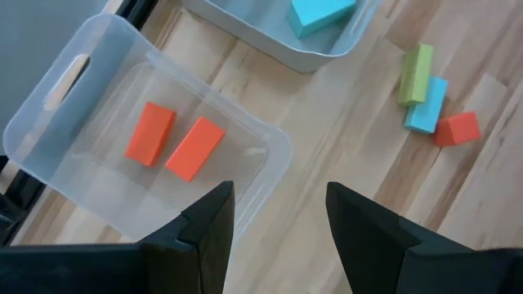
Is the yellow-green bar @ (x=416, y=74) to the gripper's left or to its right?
Right, as far as I can tell.

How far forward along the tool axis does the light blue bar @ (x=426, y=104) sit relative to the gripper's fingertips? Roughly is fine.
Estimated 197 mm.

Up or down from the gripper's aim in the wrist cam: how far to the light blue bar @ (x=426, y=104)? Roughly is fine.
2 mm up in the tool frame.

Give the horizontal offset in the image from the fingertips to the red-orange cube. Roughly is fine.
About 197 mm right, I think.

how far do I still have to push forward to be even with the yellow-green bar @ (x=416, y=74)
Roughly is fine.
194 mm ahead.

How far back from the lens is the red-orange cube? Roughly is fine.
It's roughly 280 mm from the lens.

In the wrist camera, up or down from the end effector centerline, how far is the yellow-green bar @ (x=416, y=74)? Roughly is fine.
That's 35 mm up, gripper frame.

